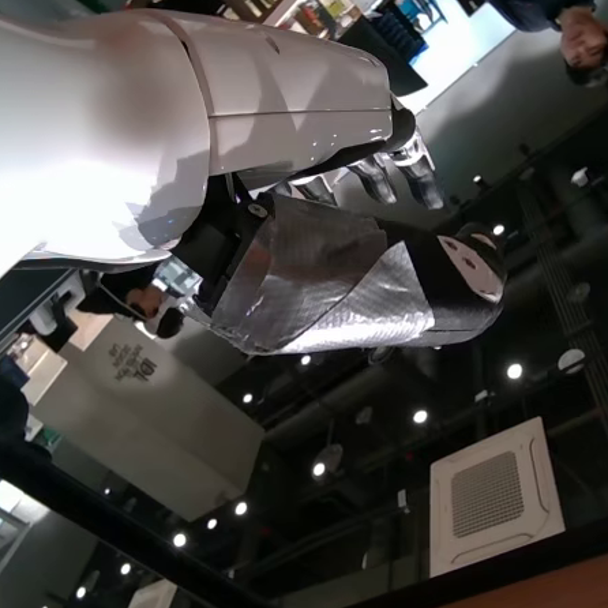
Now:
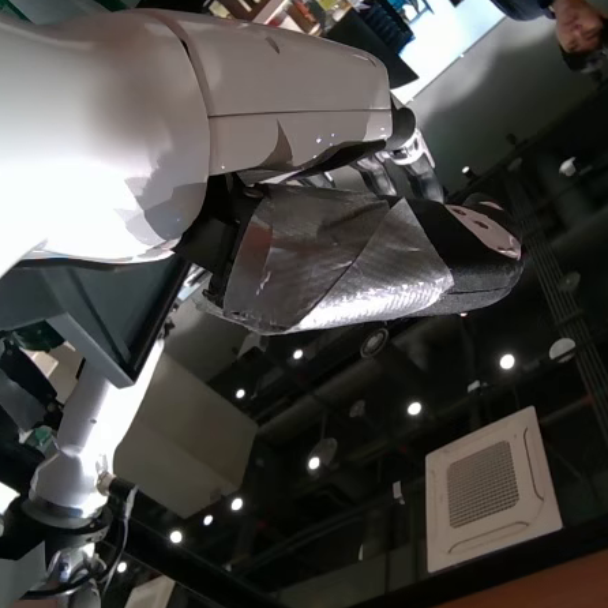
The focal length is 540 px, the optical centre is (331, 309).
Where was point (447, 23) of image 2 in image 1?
[461, 33]
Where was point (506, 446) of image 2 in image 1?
[512, 456]
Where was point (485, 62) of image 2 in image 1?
[498, 72]
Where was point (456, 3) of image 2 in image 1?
[470, 13]
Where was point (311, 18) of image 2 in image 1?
[319, 24]
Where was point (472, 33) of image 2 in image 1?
[486, 43]
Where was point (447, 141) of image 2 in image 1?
[459, 150]
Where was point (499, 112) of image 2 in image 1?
[512, 122]
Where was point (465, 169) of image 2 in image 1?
[476, 178]
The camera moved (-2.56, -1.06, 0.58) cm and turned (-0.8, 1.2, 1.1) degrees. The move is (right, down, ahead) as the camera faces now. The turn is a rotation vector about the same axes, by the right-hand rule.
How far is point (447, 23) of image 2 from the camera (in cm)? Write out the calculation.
Match in image 1: (461, 33)
Lens distortion: small
With the camera's turn undone = (461, 33) rotated by (0.8, -1.2, -1.1) degrees = (445, 22)
Shift in x = 445 - 447 = -2 px, too small to triangulate
Depth by eye ≈ 615.1 cm
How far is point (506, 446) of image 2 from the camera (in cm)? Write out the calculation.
Match in image 1: (512, 456)
Lens distortion: small
With the camera's turn undone = (512, 456) rotated by (0.8, -1.2, -1.1) degrees = (502, 444)
Shift in x = 502 - 506 = -4 px, too small to triangulate
Depth by eye ≈ 359.2 cm
